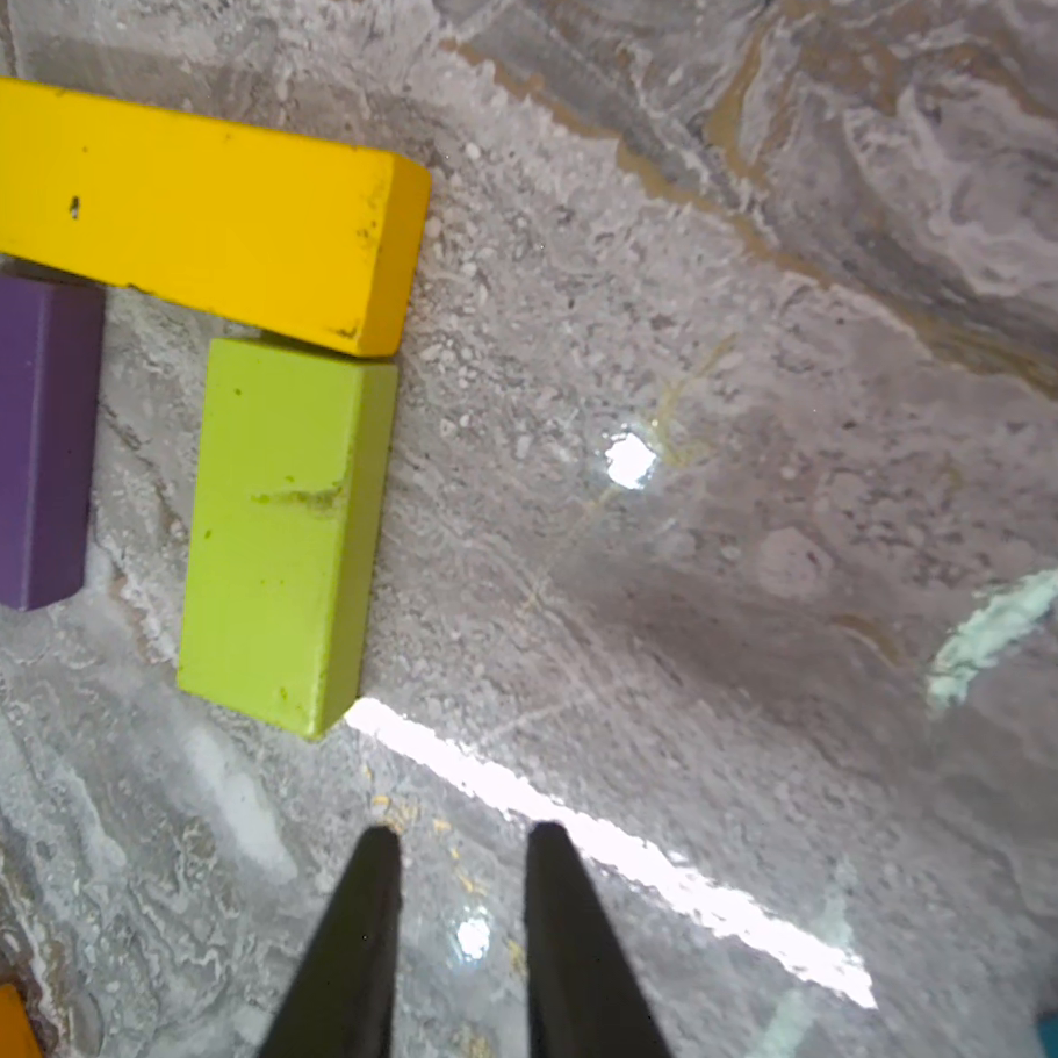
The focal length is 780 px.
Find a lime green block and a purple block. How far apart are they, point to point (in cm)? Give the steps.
Lime green block: at (294, 447), depth ≈ 12.9 cm
Purple block: at (15, 331), depth ≈ 14.8 cm
Offset across the image ≈ 6.0 cm
Depth offset = 14.8 − 12.9 = 1.9 cm
Distance = √(offset across the image² + depth offset²) = √(6.0² + 1.9²) = 6.3 cm
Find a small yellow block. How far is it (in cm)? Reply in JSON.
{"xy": [256, 224], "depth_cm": 12.8}
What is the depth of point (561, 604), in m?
0.131
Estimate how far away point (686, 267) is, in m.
0.120
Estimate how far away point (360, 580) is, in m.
0.137
